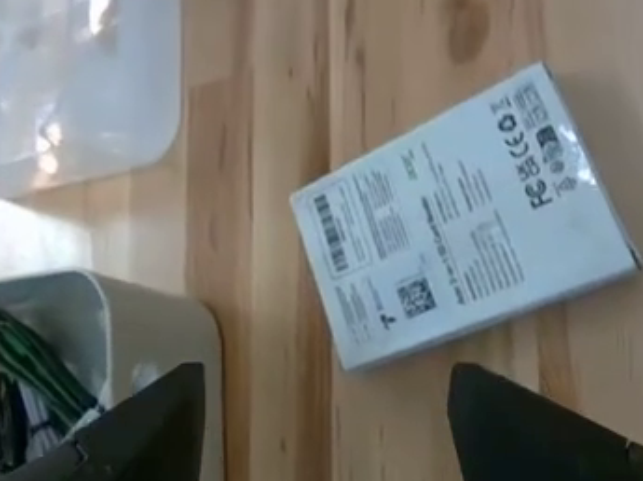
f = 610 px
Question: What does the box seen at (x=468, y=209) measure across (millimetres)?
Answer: It's about 115 millimetres across.

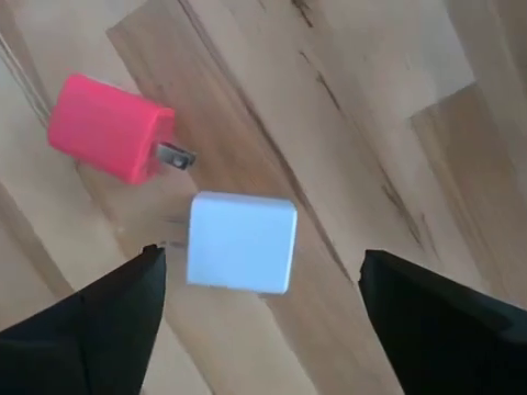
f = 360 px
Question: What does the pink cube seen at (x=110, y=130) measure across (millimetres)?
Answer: It's about 40 millimetres across.

